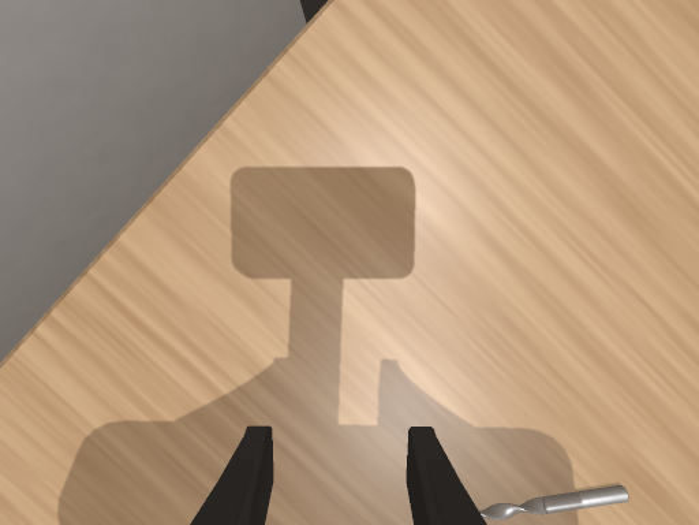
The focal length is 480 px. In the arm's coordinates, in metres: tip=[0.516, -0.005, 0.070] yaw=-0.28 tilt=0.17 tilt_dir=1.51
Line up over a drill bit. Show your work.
Drill bit: at (559, 502)
Where the gripper would land: (347, 364)
Error right in the picture ≈ 0.071 m
Error up in the picture ≈ -0.044 m
Picture right, in the arm's axes = (cos(yaw), sin(yaw)) = (cos(-0.28), sin(-0.28)) = (0.961, -0.276)
Picture up, in the arm's axes = (-sin(yaw), cos(yaw)) = (0.276, 0.961)
Move = error right × picture right + error up × picture up = 0.071 × (0.961, -0.276) + (-0.044) × (0.276, 0.961) = (0.056, -0.062) m
Goal = tip + move = (0.516, -0.005) + (0.056, -0.062) = (0.572, -0.067) m
Length of the move = √(0.056² + (-0.062)²) = 0.084 m
Lined up before moving (within 0.02 m)? 0.084 ≥ 0.02, so no
